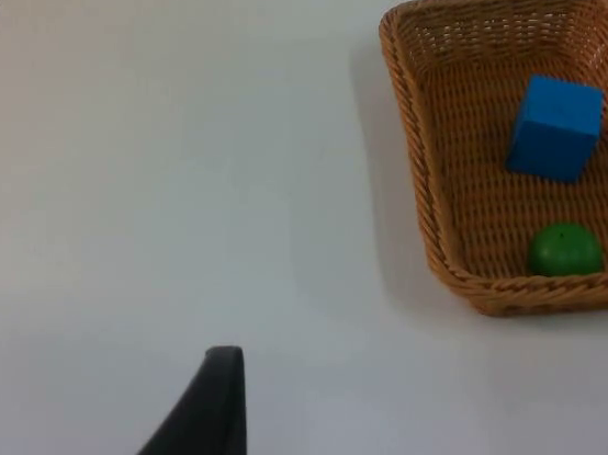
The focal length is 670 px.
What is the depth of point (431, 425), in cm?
39.6
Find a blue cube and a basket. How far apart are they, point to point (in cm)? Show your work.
Blue cube: pixel (555, 129), depth ≈ 45.9 cm
Basket: pixel (405, 115), depth ≈ 48.3 cm
Difference across the image ≈ 9.7 cm
Depth difference = 48.3 - 45.9 = 2.4 cm
Total distance = √(difference across the image² + depth difference²) = √(9.7² + 2.4²) = 10.0 cm
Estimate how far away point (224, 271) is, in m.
0.47
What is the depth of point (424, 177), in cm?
44.3
